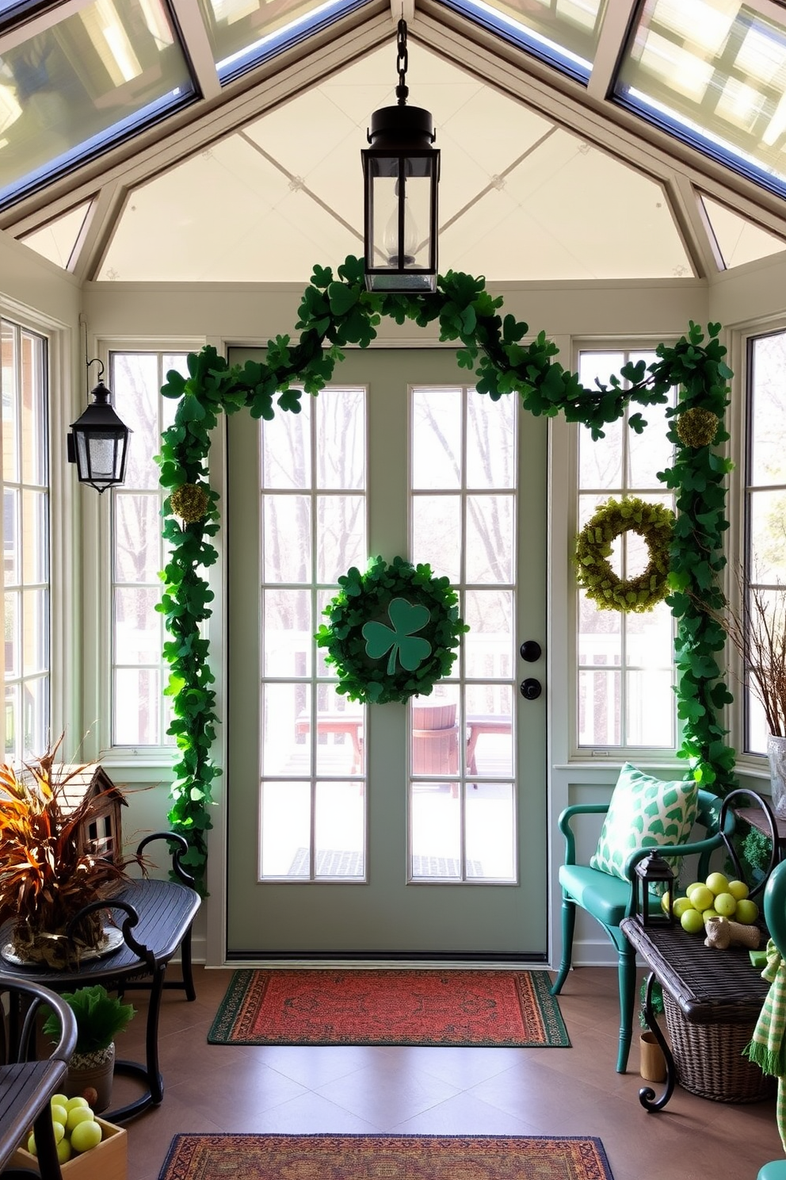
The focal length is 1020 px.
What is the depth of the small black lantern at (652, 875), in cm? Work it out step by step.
Opposite edges: (643, 858), (646, 924)
Physical span ≈ 20.8 cm
Span in pixels = √((646 − 643)² + (924 − 858)²) = 66 px
Distance = focal length × physical span ÷ span in pixels = 1020 × 20.8 ÷ 66 = 321.5 cm
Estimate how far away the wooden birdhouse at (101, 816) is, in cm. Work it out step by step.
Opposite edges: (81, 770), (120, 857)
Physical span ≈ 32.3 cm
Span in pixels = √((120 − 81)² + (857 − 770)²) = 95 px
Distance = focal length × physical span ÷ span in pixels = 1020 × 32.3 ÷ 95 = 346.8 cm
